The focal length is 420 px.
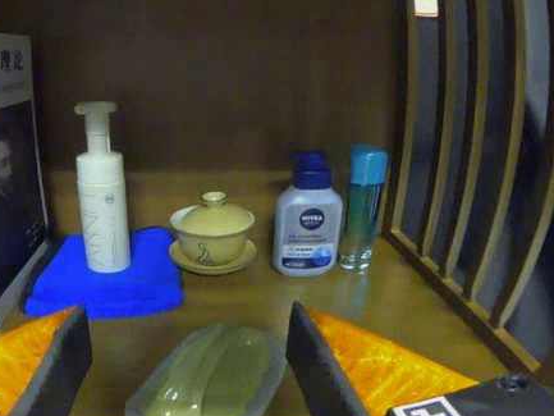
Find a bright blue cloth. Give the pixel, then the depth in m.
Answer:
(117, 286), 0.329 m

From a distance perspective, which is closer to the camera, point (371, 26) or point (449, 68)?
point (449, 68)

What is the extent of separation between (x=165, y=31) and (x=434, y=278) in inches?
15.40

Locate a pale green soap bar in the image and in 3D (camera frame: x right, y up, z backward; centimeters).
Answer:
(214, 380), at (-2.9, -11.0, -21.1)

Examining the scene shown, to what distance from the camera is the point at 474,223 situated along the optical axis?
349 mm

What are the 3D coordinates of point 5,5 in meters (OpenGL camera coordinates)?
(-0.288, 0.246, -0.332)

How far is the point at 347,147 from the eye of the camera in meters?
0.466

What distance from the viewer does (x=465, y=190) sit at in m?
0.333

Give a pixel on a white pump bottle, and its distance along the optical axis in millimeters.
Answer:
[102,195], 339 millimeters

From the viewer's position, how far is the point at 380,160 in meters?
0.375

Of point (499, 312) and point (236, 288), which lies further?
point (236, 288)

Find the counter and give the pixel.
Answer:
(288, 297)

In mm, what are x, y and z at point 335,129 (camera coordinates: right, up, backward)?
(67, 97, -456)

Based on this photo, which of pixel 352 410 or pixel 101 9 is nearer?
pixel 352 410

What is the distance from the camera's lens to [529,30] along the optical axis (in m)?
0.774

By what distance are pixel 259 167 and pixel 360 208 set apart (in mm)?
128

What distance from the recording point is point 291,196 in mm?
379

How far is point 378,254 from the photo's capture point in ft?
1.514

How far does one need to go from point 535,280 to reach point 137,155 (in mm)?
926

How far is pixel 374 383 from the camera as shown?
10.5 centimetres

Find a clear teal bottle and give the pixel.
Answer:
(365, 202)

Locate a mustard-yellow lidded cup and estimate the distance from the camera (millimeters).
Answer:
(214, 227), 377 millimeters

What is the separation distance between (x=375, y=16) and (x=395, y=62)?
0.063 m
